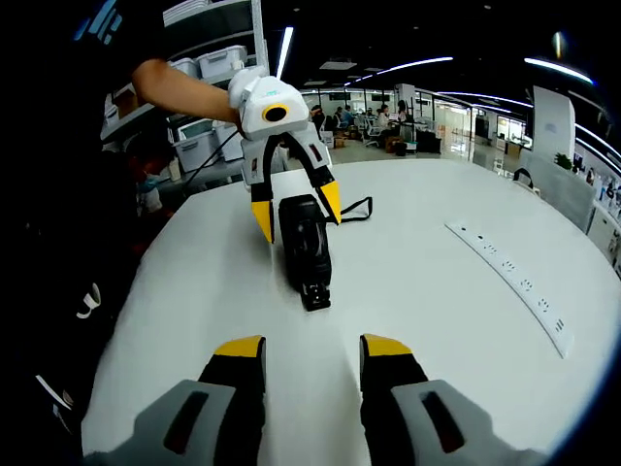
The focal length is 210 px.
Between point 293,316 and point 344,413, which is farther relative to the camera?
point 293,316

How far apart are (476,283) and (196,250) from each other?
0.410 metres

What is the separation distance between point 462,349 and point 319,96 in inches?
258.57

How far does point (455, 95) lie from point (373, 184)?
691.6 centimetres

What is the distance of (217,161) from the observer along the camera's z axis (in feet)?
4.155

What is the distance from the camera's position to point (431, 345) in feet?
0.465

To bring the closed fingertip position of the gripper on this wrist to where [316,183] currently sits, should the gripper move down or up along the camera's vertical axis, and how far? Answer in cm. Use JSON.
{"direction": "up", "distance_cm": 12.5}

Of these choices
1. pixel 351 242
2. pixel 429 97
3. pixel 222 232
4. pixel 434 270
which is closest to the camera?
pixel 434 270

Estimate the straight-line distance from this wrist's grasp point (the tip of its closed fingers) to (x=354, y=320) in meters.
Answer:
0.064

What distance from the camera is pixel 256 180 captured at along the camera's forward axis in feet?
0.746

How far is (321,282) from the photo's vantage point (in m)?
0.204

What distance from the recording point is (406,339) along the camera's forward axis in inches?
6.00

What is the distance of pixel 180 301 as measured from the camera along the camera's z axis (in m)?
0.211

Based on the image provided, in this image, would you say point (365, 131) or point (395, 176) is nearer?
point (395, 176)

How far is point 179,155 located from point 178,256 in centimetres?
119.8

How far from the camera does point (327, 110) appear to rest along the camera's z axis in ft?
17.152

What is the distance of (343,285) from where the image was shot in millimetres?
217

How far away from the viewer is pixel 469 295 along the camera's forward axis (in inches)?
6.87

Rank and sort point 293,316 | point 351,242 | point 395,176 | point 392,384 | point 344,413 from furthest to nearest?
point 395,176
point 351,242
point 293,316
point 344,413
point 392,384

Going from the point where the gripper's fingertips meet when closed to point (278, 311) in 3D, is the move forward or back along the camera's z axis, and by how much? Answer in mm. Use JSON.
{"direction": "forward", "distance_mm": 70}

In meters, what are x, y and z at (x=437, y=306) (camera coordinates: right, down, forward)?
(0.125, 0.069, 0.174)

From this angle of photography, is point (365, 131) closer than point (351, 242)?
No

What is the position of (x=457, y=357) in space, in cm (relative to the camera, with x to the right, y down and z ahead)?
(12.5, 10.3, 12.3)

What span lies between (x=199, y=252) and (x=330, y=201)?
226 millimetres

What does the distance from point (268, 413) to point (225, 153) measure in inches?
53.23

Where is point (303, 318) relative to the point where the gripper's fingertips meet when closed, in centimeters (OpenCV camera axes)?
(-1.4, 1.5, 6.1)

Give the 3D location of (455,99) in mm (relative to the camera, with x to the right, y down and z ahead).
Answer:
(4324, -4261, 4027)
